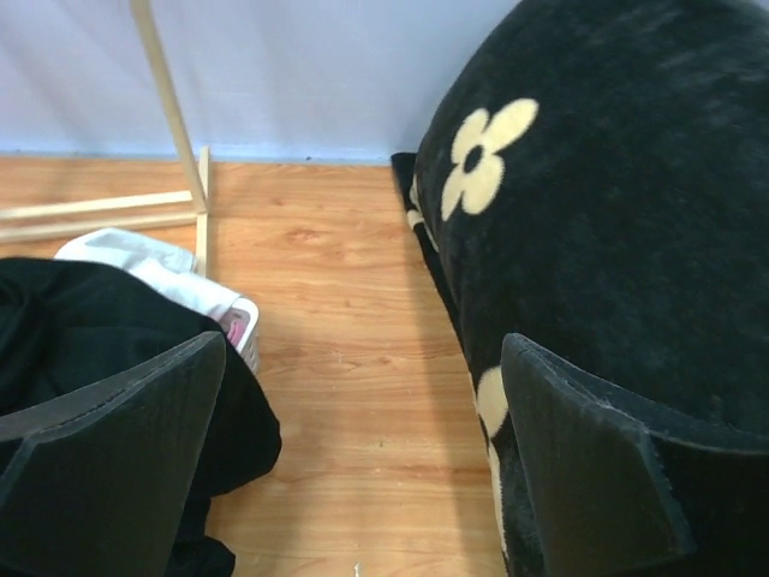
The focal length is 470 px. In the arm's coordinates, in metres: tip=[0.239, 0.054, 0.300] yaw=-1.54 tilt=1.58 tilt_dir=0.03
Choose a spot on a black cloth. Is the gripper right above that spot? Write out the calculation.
Black cloth: pixel (81, 323)
Going straight down, the gripper lands at: (352, 551)
Offset right in the image ≈ -0.174 m
Offset up in the image ≈ 0.087 m
Image right, in the arm's axes = (cos(yaw), sin(yaw)) = (cos(-1.54), sin(-1.54)) = (0.031, -1.000)
Image up, in the arm's axes = (-sin(yaw), cos(yaw)) = (1.000, 0.031)
Move = offset right × image right + offset up × image up = -0.174 × (0.031, -1.000) + 0.087 × (1.000, 0.031) = (0.082, 0.177) m
Goal = tip + move = (0.239, 0.054) + (0.082, 0.177) = (0.321, 0.231) m
Length of the move = √(0.082² + 0.177²) = 0.195 m
Lined up (within 0.02 m)? 0.195 ≥ 0.02, so no
